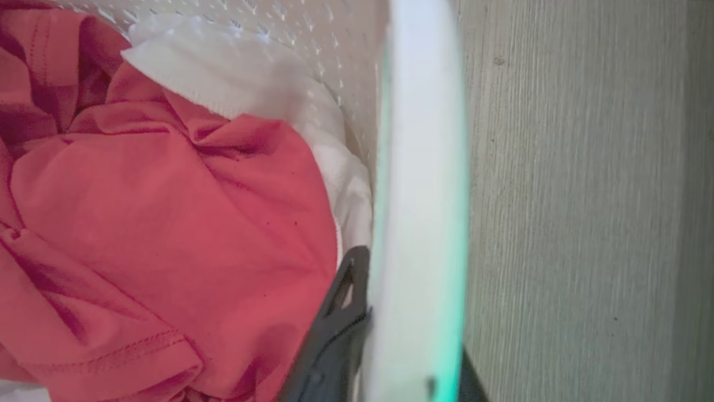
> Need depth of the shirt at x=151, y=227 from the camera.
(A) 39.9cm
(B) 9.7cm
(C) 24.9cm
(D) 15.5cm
(D)
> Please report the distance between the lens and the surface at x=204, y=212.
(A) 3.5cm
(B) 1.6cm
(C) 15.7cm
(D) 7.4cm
(C)
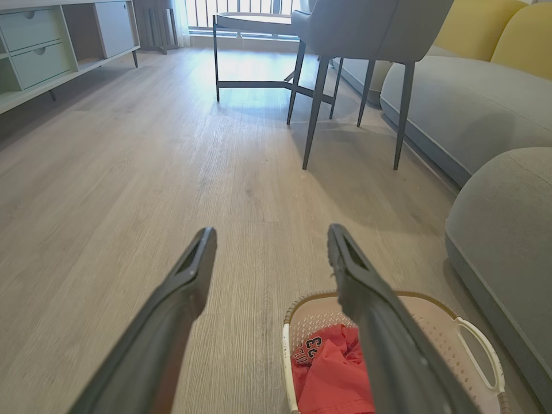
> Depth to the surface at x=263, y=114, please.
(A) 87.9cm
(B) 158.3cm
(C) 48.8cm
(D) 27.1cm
(B)
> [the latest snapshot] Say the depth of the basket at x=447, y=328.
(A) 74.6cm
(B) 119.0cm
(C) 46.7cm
(C)
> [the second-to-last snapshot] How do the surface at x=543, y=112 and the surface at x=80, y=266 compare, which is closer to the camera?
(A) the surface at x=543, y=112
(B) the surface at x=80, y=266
(B)
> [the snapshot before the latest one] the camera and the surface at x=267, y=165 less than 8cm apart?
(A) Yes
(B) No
(B)
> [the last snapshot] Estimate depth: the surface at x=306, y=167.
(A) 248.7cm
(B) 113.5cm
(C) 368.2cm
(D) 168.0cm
(B)
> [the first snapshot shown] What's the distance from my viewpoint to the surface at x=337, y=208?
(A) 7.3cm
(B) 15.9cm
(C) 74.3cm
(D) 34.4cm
(B)
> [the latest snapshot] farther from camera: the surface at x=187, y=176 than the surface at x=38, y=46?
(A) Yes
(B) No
(B)
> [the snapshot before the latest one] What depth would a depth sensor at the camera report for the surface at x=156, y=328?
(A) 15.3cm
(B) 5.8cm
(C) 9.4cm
(A)
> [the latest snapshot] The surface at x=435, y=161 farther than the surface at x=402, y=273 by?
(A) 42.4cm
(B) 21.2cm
(A)
